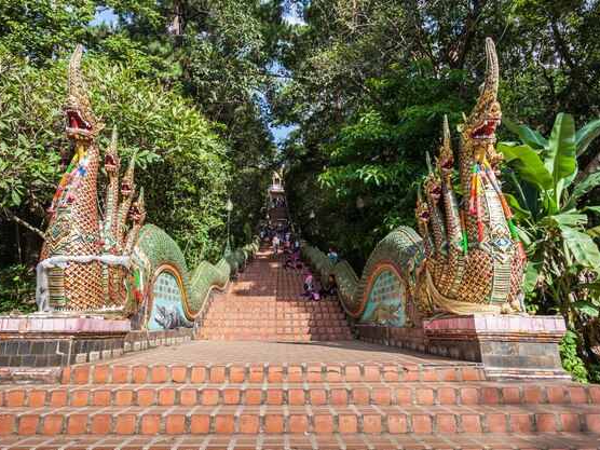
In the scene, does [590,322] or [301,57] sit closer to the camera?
[590,322]

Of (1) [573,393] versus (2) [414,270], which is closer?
(1) [573,393]

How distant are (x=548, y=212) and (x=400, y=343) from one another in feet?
10.8

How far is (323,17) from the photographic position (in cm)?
1550

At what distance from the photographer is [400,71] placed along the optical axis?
10556mm

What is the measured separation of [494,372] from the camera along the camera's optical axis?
406 centimetres

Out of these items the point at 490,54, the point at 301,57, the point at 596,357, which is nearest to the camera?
the point at 490,54

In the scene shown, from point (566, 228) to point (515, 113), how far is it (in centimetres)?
677

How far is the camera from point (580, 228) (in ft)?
20.3

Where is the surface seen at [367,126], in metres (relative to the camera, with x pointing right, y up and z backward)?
(1.71, 2.51, -9.52)

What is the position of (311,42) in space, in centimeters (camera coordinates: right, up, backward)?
(49, 829, -1686)

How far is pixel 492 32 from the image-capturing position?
1188 centimetres

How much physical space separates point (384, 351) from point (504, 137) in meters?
6.27

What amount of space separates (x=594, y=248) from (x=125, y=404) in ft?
19.6

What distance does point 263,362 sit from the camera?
14.4 ft

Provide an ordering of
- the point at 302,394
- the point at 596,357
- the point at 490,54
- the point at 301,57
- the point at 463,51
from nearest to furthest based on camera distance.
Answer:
the point at 302,394 < the point at 490,54 < the point at 596,357 < the point at 463,51 < the point at 301,57

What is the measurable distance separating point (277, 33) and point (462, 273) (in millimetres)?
16962

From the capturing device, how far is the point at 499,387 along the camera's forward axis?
3.69m

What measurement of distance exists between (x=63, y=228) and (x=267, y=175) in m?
20.8

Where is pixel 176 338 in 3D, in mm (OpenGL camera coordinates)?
(-2672, -2445, -7888)

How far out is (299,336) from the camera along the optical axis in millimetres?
9262

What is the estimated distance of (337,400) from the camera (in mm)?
3573
